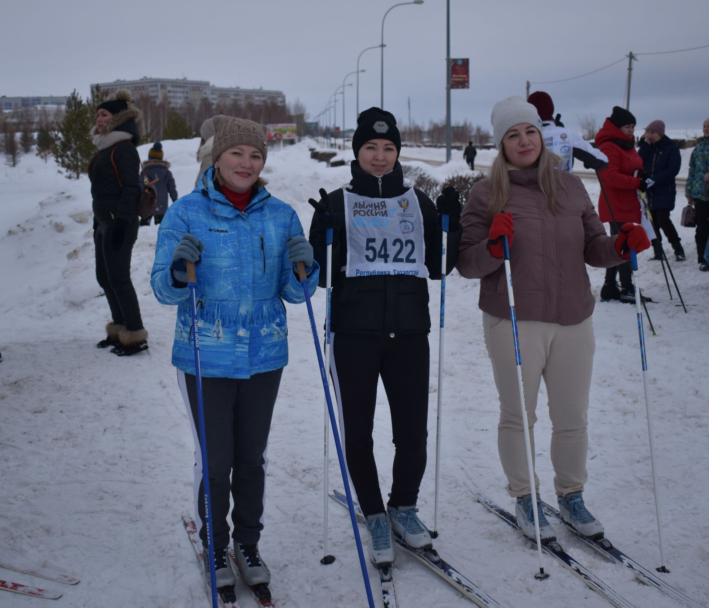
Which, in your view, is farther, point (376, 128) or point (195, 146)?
point (195, 146)

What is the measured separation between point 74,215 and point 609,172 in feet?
35.8

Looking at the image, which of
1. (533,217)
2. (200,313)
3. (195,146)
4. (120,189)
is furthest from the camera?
(195,146)

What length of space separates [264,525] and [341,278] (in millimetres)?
1431

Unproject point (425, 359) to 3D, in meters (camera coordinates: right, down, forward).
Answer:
(0.35, 0.27, 2.83)

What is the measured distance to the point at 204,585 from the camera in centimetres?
267

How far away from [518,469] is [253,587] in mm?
1434

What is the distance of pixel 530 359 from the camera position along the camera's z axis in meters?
2.93

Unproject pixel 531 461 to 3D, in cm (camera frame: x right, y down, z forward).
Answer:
(86, 76, 279)

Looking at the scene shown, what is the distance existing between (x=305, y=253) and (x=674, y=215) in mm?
11287

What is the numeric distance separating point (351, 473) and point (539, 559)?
0.97m

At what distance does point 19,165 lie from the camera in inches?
1668

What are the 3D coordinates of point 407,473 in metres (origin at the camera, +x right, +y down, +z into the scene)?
(0.27, 0.85, 2.90)

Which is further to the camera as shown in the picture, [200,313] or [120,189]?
[120,189]

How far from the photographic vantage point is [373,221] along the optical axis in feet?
9.34

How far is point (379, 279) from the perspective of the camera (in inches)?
110

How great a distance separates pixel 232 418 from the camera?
2.57 meters

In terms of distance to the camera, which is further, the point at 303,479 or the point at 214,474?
the point at 303,479

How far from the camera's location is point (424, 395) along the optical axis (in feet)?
9.34

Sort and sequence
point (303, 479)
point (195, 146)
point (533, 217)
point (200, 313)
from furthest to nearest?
point (195, 146) > point (303, 479) > point (533, 217) > point (200, 313)

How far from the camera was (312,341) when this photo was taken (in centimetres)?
669

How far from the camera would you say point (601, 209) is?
23.4 ft

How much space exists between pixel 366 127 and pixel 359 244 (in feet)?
1.95
